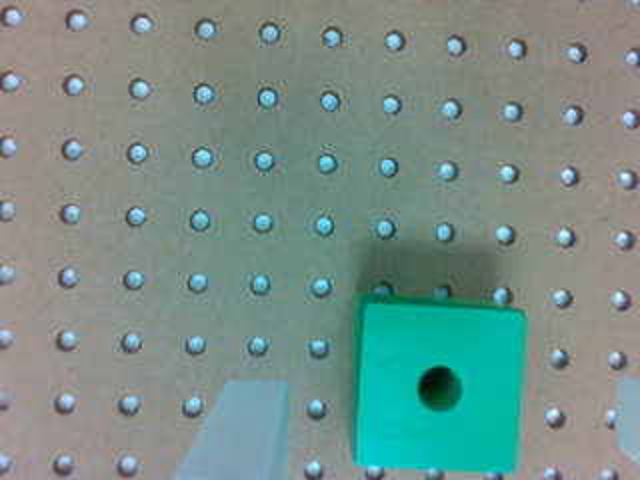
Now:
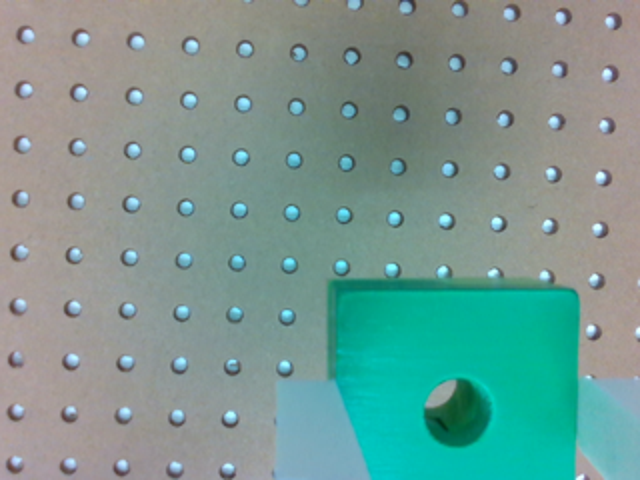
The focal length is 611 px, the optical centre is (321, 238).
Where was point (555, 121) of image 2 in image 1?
[630, 117]
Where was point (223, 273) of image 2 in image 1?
[243, 297]
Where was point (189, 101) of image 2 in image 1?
[203, 94]
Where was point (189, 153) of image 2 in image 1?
[203, 156]
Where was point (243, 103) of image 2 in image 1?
[266, 97]
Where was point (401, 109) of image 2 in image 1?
[452, 102]
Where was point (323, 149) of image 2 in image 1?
[360, 150]
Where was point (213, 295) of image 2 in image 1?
[232, 323]
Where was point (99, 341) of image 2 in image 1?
[97, 378]
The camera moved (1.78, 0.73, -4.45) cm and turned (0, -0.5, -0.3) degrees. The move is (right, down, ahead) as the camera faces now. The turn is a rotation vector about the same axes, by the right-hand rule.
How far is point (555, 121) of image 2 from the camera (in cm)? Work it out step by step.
Match in image 1: (630, 117)
Lens distortion: small
Corrected for the turn = (630, 117) rotated by (0, 0.5, 0.3) degrees = (637, 118)
Disparity in x = 637 - 555 = 82 px
Pixels from centre = 637 - 321 = 316 px
Depth = (focal length * move right - pixels from centre * move ahead) / disparity = (611 * 1.78 - 316 * (-4.45)) / 82 = (1087.58 - (-1406.2)) / 82 = 2493.78 / 82 = 30.4 cm
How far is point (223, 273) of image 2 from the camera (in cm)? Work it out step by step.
Match in image 1: (243, 297)
Lens distortion: small
Corrected for the turn = (243, 297) rotated by (0, 0.5, 0.3) degrees = (248, 297)
Disparity in x = 248 - 223 = 25 px
Pixels from centre = 248 - 321 = -73 px
Depth = (focal length * move right - pixels from centre * move ahead) / disparity = (611 * 1.78 - (-73) * (-4.45)) / 25 = (1087.58 - 324.85) / 25 = 762.73 / 25 = 30.5 cm
